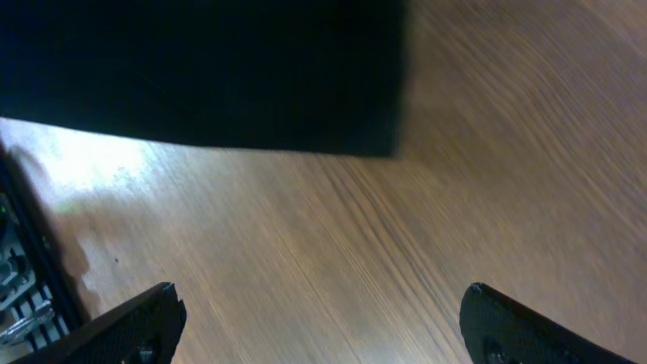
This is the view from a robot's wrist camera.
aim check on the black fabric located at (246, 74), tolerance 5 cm no
